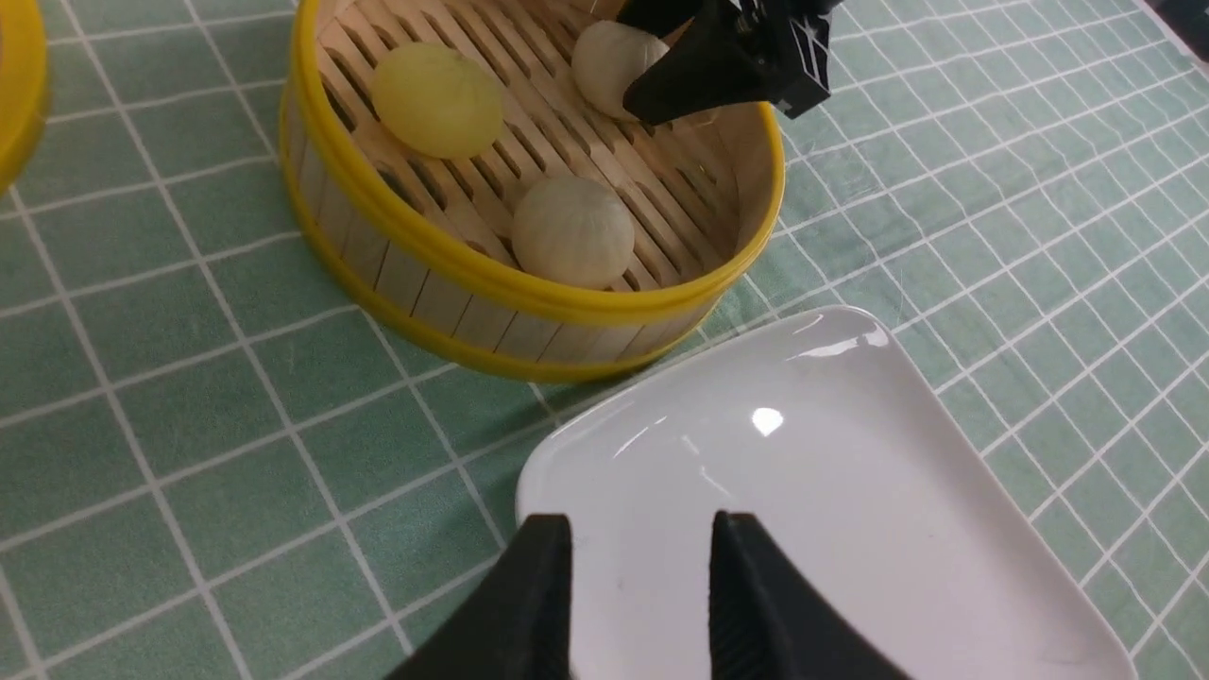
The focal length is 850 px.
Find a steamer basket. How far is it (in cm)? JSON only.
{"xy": [404, 213], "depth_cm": 31.5}
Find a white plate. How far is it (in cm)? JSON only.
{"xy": [795, 431], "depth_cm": 41.3}
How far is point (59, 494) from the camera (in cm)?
28.5
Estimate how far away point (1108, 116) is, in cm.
71.3
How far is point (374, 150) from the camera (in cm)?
37.0
